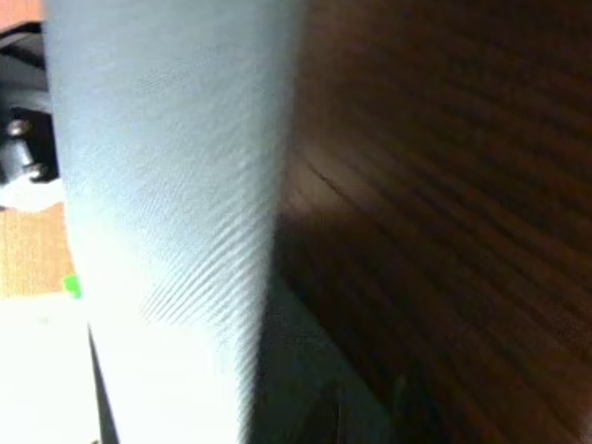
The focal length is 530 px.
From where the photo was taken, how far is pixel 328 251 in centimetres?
20.4

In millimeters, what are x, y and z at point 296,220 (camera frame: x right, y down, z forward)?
(0, -1, 225)

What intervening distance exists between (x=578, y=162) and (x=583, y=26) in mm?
27

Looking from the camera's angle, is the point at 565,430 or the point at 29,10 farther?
the point at 29,10

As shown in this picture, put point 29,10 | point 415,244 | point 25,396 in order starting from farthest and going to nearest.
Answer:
point 25,396, point 29,10, point 415,244

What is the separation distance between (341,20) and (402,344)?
110mm

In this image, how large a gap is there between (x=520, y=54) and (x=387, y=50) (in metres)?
0.05

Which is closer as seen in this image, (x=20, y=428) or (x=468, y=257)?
(x=468, y=257)

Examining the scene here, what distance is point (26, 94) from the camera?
0.21 meters

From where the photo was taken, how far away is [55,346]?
106.1cm

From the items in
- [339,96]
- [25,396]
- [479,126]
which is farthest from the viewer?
[25,396]

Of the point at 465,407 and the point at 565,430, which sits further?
the point at 465,407

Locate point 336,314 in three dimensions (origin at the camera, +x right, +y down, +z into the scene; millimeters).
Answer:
(16, 36, 204)

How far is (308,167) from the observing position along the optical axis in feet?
0.69

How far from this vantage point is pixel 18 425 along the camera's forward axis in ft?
3.43

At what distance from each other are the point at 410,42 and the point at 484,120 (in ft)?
0.12

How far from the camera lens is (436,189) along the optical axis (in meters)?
0.14

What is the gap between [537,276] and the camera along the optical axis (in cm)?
11.5

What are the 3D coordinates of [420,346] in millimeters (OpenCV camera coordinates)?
(38, 38, 158)

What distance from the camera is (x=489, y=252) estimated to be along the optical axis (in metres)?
0.13

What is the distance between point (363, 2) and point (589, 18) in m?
0.08

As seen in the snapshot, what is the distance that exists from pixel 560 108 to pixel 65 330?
3.648ft

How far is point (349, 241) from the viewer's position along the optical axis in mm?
189
